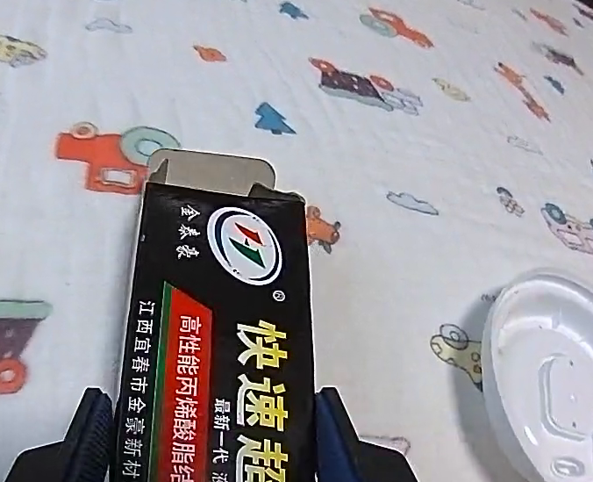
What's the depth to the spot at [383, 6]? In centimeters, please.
Around 32.6 centimeters.

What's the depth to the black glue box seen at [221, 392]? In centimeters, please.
Around 11.2 centimeters.

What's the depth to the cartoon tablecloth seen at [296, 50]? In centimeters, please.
Around 25.9 centimeters.

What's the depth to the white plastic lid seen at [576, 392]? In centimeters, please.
Around 18.4 centimeters.

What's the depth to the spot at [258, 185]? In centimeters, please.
Around 15.6 centimeters.

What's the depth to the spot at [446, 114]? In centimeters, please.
Around 26.6 centimeters.

